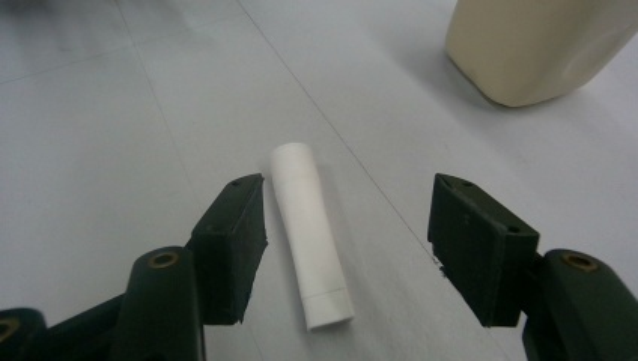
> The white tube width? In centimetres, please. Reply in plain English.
Somewhere near 1.9 centimeters.
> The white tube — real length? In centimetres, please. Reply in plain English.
I make the white tube about 8.6 centimeters.
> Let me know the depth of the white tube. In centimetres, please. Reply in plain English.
13.1 centimeters, roughly.
